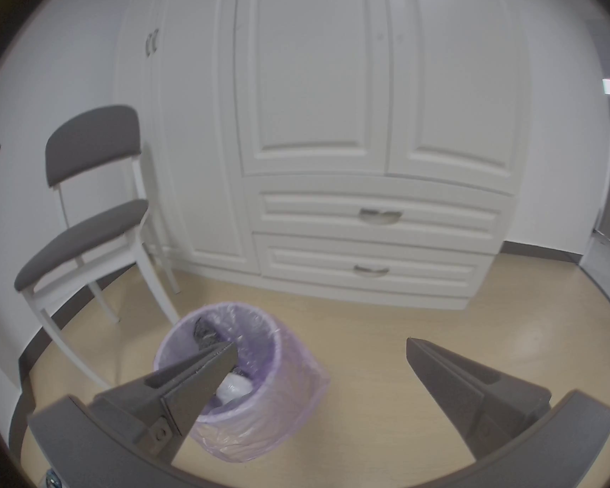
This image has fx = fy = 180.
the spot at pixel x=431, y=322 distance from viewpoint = 51.7 centimetres.
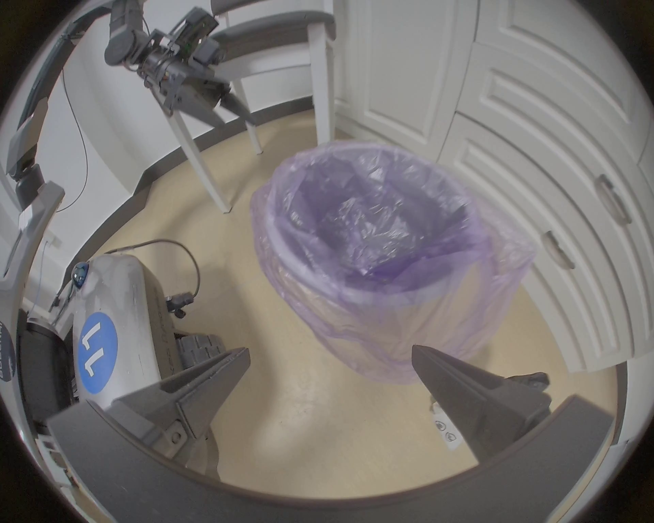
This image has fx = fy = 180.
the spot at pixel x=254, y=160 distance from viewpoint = 66.3 centimetres.
